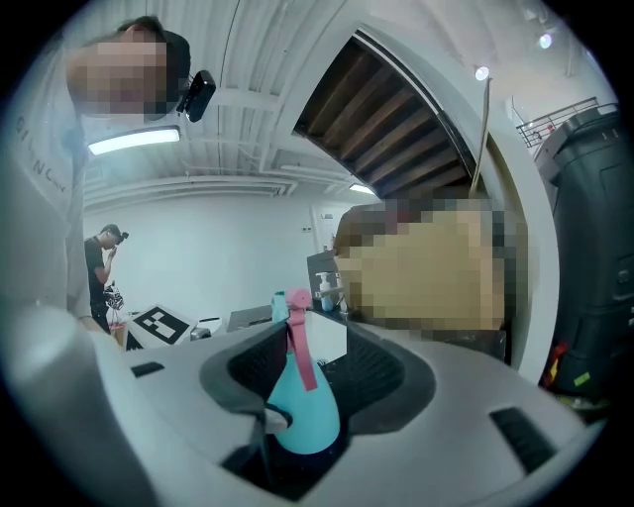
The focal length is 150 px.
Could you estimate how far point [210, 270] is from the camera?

1.98 metres

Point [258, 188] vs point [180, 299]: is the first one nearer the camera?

no

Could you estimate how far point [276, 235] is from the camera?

2.56 metres

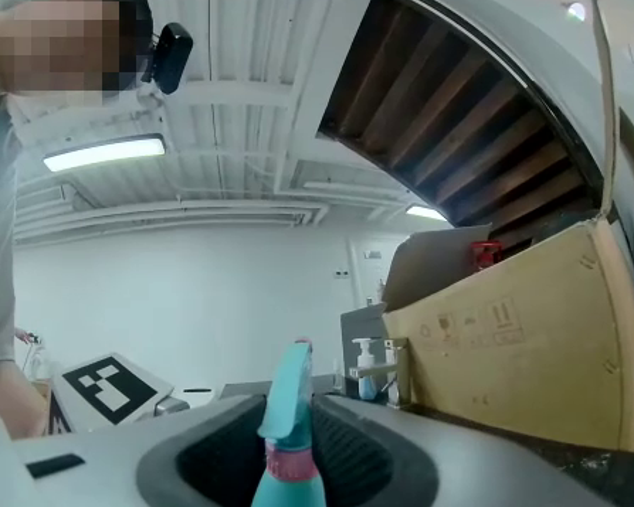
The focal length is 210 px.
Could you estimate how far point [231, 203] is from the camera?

2.27 metres

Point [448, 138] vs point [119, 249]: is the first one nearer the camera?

yes

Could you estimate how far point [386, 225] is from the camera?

3.34 metres

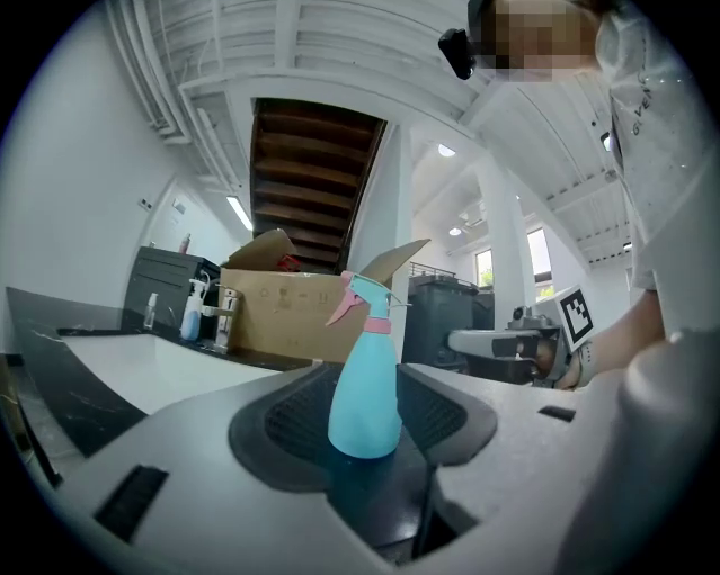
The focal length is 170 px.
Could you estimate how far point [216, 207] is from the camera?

2.32 metres

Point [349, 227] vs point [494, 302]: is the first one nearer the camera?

no

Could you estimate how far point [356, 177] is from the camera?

1.67 metres

